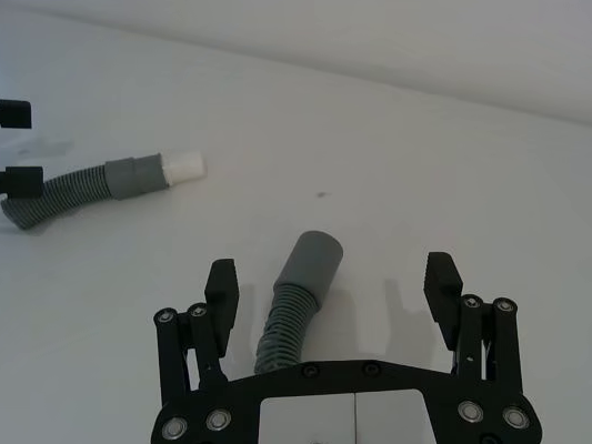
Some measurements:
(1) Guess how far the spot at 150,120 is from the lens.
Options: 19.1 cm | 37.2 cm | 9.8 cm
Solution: 37.2 cm
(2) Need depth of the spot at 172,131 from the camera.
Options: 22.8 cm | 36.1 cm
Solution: 36.1 cm
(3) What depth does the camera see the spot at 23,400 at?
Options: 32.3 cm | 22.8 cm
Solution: 22.8 cm
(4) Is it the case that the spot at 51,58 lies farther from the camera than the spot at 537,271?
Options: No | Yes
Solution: Yes
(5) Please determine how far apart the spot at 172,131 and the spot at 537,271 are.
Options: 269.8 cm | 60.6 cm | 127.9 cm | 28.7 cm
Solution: 28.7 cm
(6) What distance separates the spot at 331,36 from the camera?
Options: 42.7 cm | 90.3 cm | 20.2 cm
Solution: 42.7 cm
